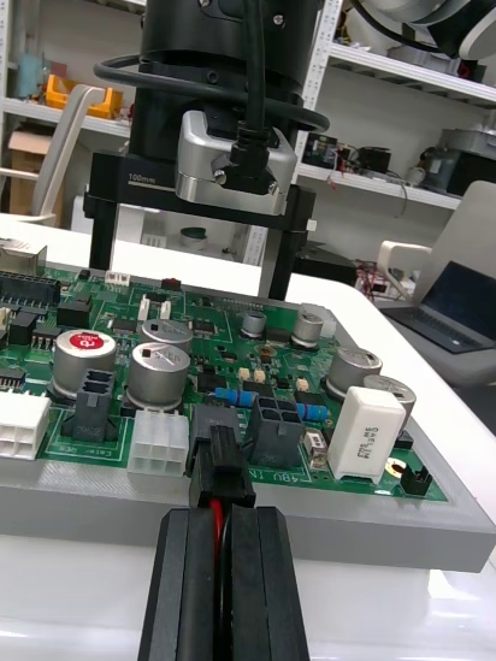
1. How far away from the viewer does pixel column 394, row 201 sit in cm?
295.5
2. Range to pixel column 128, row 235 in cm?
251.4
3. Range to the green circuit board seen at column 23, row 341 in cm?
16.7
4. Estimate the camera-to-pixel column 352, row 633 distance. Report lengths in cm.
13.7
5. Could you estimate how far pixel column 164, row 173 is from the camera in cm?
21.5
